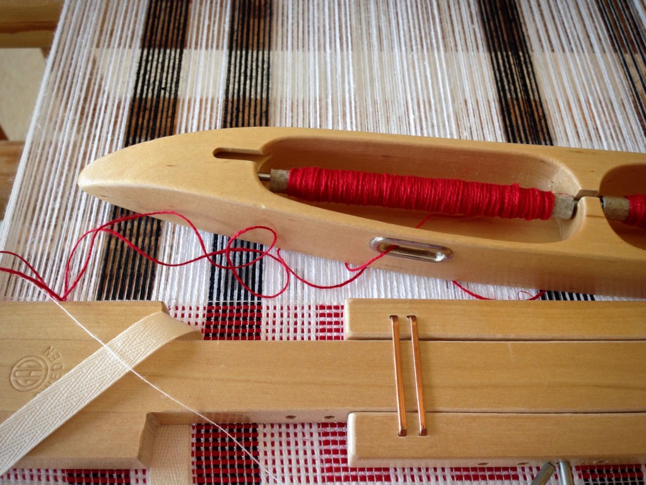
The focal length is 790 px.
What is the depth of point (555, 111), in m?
0.285
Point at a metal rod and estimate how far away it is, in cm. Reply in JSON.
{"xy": [399, 376], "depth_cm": 21.8}
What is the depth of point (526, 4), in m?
0.308
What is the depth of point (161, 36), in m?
0.294
